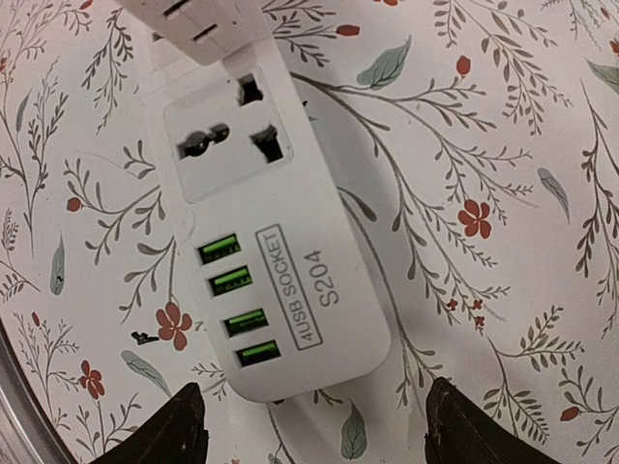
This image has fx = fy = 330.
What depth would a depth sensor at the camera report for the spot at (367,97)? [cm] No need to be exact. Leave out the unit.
12
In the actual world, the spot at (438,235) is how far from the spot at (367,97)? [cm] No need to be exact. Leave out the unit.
6
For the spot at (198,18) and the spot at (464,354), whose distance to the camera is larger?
spot at (464,354)
